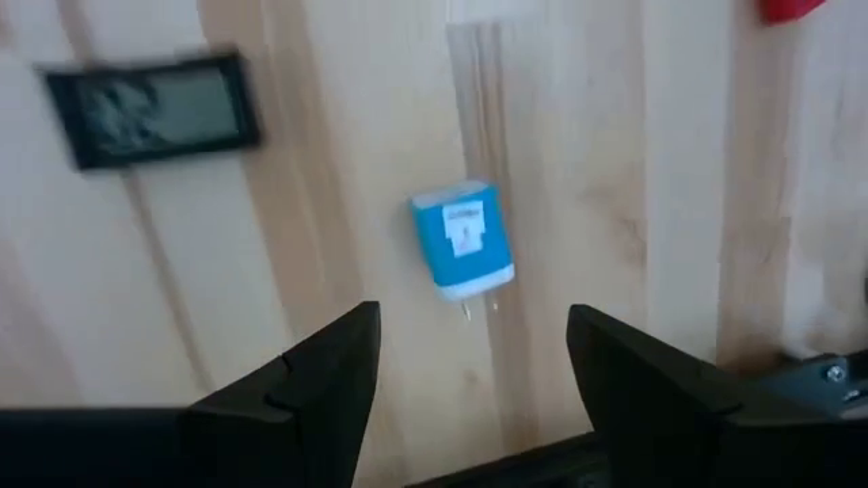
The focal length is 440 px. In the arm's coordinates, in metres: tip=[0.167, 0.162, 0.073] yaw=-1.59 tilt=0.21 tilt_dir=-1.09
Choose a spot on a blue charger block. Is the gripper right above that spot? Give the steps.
Blue charger block: at (456, 212)
Going straight down, the gripper lands at: (431, 255)
Gap right in the image ≈ 0.010 m
Gap up in the image ≈ 0.016 m
Image right, in the arm's axes = (cos(yaw), sin(yaw)) = (cos(-1.59), sin(-1.59)) = (-0.019, -1.000)
Image up, in the arm's axes = (-sin(yaw), cos(yaw)) = (1.000, -0.019)
Move = gap right · image right + gap up · image up = 0.010 · (-0.019, -1.000) + 0.016 · (1.000, -0.019) = (0.016, -0.010) m
New position = tip + move = (0.167, 0.162) + (0.016, -0.010) = (0.183, 0.152) m
Distance to move = √(0.016² + (-0.010)²) = 0.019 m
Lined up (within 0.02 m)? 0.019 < 0.02, so yes
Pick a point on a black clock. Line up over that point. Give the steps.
Black clock: at (145, 113)
Going straight down, the gripper lands at: (431, 255)
Gap right in the image ≈ -0.098 m
Gap up in the image ≈ 0.052 m
Image right, in the arm's axes = (cos(yaw), sin(yaw)) = (cos(-1.59), sin(-1.59)) = (-0.019, -1.000)
Image up, in the arm's axes = (-sin(yaw), cos(yaw)) = (1.000, -0.019)
Move = gap right · image right + gap up · image up = -0.098 · (-0.019, -1.000) + 0.052 · (1.000, -0.019) = (0.054, 0.097) m
New position = tip + move = (0.167, 0.162) + (0.054, 0.097) = (0.221, 0.259) m
Distance to move = √(0.054² + 0.097²) = 0.111 m
Lined up before the move (within 0.02 m)? 0.111 ≥ 0.02, so no
